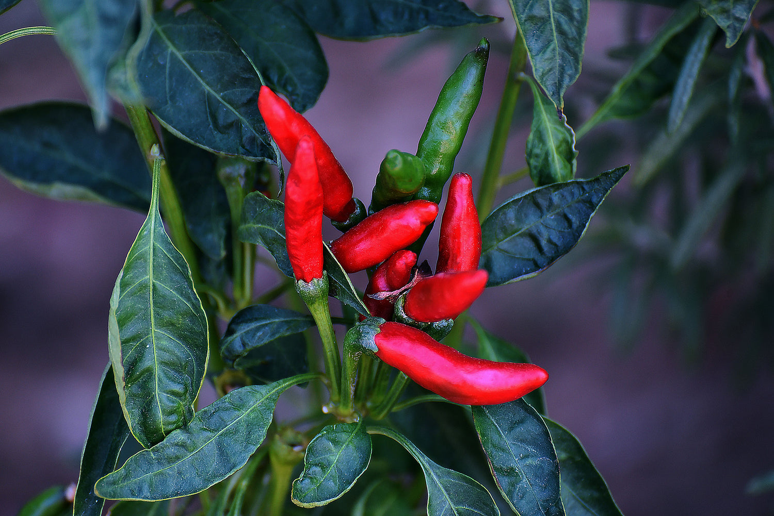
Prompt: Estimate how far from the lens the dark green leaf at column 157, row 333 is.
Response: 8.3 in

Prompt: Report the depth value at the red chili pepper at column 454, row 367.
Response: 7.8 in

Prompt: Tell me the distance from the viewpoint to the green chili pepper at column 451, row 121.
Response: 8.3 in

